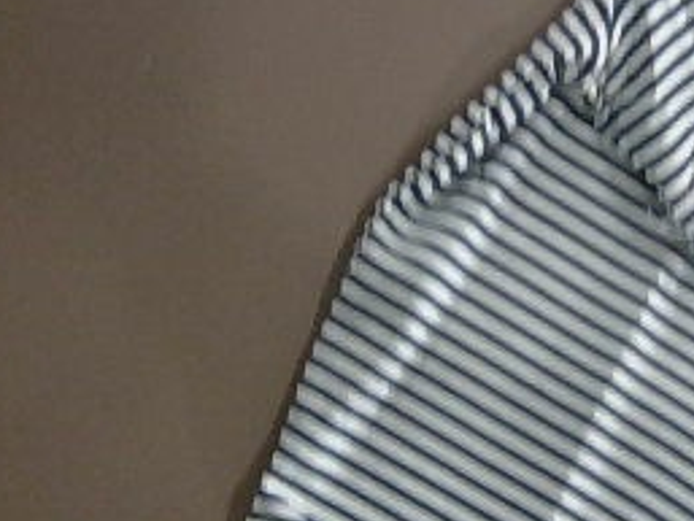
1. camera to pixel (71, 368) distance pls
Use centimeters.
34.7
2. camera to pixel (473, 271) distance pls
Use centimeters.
35.7
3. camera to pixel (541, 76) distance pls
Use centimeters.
36.2
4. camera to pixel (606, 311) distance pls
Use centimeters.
35.9
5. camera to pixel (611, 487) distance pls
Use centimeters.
35.5
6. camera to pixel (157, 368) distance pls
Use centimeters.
34.9
